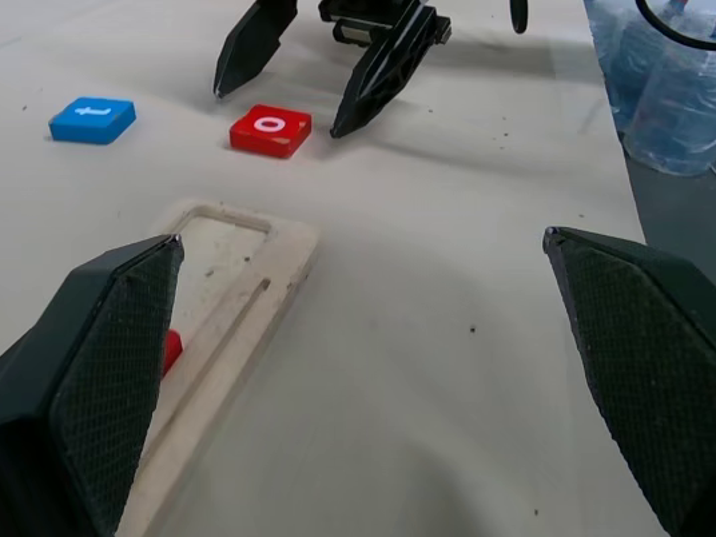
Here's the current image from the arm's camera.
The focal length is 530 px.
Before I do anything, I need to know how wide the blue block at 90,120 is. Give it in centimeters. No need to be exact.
4 centimeters
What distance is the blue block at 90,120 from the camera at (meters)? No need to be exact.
0.24 meters
